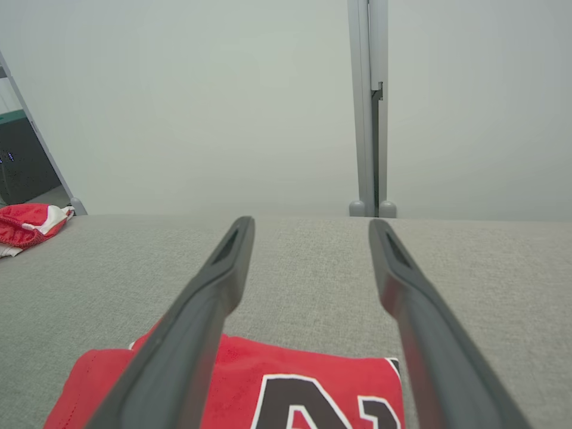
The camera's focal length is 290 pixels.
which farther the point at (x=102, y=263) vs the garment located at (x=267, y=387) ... point at (x=102, y=263)
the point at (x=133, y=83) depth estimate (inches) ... 29.0
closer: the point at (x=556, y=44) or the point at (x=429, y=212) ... point at (x=556, y=44)
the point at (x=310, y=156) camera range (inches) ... 26.2
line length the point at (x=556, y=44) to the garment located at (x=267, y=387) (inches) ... 24.7
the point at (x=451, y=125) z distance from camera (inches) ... 20.8
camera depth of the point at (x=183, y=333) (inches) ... 2.6
